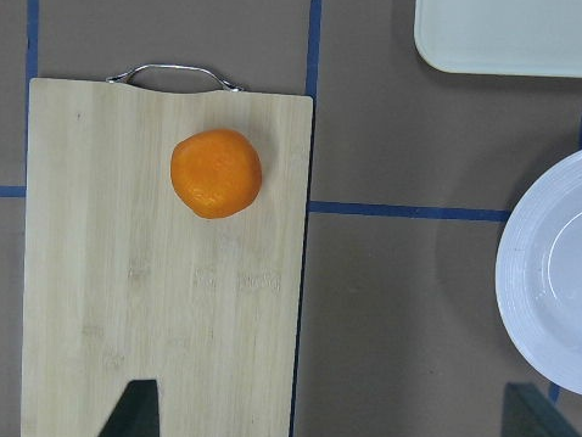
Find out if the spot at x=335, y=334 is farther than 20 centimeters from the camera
yes
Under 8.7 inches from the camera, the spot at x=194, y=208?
no
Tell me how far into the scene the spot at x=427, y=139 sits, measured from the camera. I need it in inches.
19.5 inches
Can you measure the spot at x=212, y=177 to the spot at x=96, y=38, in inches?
6.6 inches
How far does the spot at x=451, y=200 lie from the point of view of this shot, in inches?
19.8 inches
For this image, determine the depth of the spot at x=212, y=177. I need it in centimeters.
43.9 centimeters
